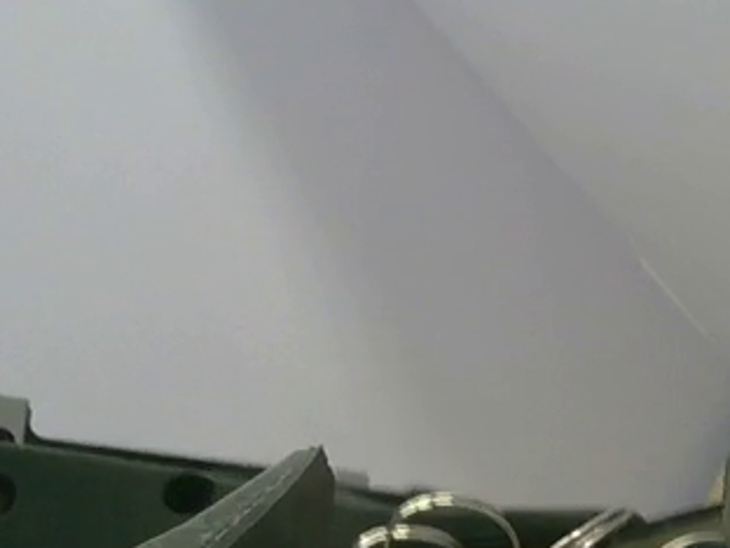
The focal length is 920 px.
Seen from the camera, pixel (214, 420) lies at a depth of 79.7 cm.
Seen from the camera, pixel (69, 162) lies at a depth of 82.4 cm.
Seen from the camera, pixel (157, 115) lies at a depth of 86.3 cm.
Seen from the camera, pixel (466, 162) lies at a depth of 96.2 cm.
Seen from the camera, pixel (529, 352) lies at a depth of 92.1 cm.
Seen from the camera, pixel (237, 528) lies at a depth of 11.1 cm.
